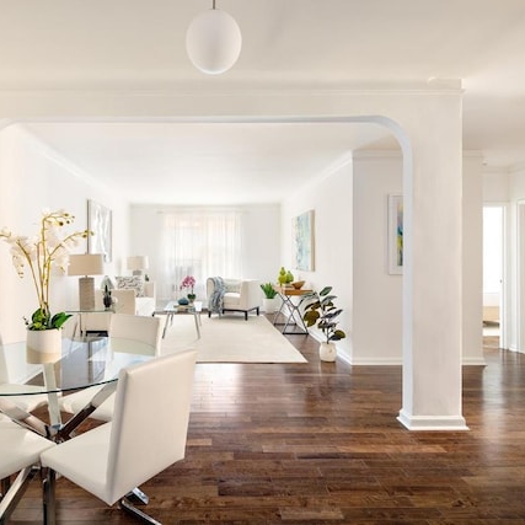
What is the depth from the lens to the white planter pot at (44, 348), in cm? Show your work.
Edges: (26, 346), (62, 346)
Physical span parallel to the image plane ≈ 19.3 cm
Apparent span = 62 − 26 = 36 px
Focal length ≈ 410 px
Depth = focal length × physical span ÷ apparent span = 410 × 19.3 ÷ 36 = 219.8 cm
